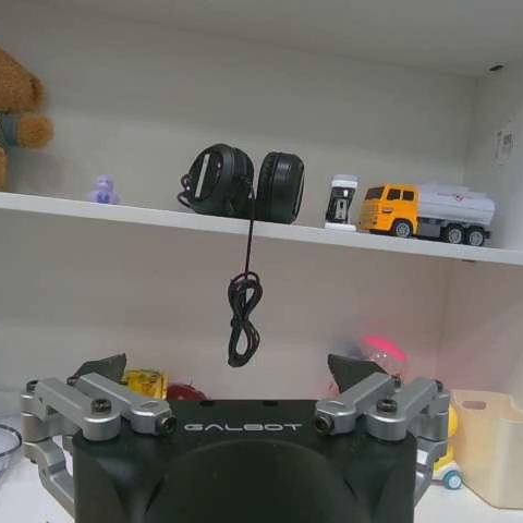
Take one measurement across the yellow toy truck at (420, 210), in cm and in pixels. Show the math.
True size ~ 21.2 cm
Endpoints: (363, 204), (492, 219)
Size in the image = sqrt((492 - 363)**2 + (219 - 204)**2) = 130 px
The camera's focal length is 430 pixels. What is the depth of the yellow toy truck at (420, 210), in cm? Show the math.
Distance from the camera = focal length * true size / size in the image = 430 * 21.2 / 130 = 70.1 cm
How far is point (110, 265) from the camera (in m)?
0.742
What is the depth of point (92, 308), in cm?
74.5
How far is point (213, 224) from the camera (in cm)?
51.9
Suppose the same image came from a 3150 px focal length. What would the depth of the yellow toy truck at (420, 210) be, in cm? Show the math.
Distance from the camera = focal length * true size / size in the image = 3150 * 21.2 / 130 = 513.7 cm
